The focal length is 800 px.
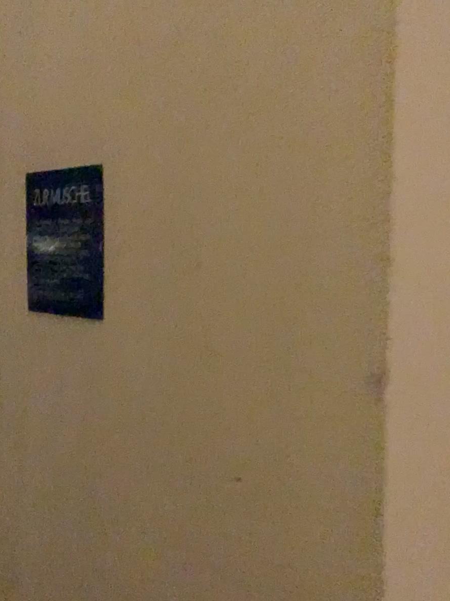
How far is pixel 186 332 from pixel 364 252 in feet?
1.25

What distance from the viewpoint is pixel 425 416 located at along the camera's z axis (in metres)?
1.05

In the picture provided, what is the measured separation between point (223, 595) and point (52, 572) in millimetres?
545

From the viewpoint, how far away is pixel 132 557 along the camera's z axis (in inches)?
56.2

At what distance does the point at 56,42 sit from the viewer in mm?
1563

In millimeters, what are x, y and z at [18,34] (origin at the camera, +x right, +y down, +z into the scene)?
(-428, -550, 1685)

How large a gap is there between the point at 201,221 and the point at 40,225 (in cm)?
49

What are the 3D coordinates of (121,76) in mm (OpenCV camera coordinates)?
(-180, -387, 1404)

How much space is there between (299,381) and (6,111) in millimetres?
1001

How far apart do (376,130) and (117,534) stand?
88cm

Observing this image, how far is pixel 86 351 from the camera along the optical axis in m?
1.51

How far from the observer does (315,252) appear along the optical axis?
1079 millimetres

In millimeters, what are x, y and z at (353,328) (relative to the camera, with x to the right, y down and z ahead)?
(166, 36, 1031)

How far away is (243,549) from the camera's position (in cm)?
121

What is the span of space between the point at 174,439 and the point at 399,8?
74 centimetres

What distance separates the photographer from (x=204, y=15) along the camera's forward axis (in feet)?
4.03

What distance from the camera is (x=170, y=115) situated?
130 centimetres

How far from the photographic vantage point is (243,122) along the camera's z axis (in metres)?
1.18
